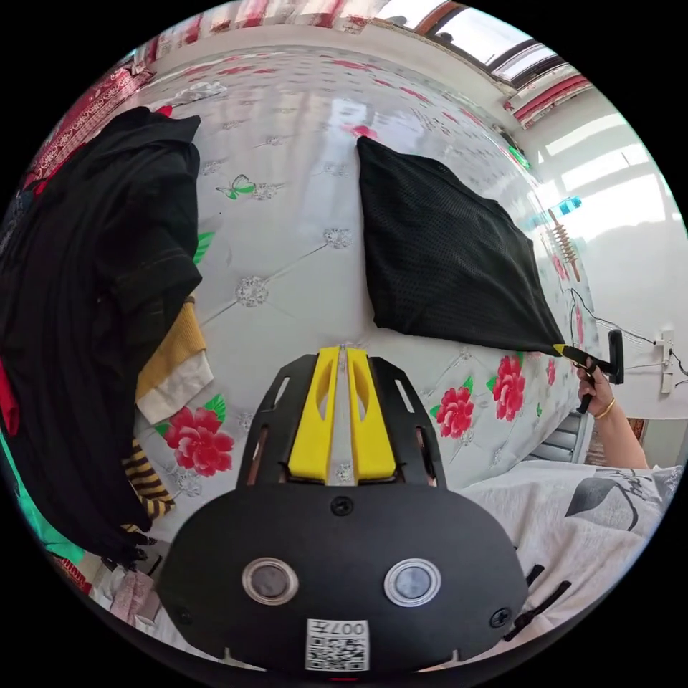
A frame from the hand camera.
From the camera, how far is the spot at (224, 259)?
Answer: about 7.9 inches
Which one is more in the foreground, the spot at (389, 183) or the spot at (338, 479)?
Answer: the spot at (338, 479)
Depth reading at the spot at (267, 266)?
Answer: about 8.5 inches
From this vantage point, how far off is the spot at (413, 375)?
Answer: about 10.5 inches
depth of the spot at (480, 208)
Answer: about 14.0 inches
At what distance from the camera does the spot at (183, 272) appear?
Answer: about 5.2 inches
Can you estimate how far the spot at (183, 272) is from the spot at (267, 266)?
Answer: about 4.0 inches
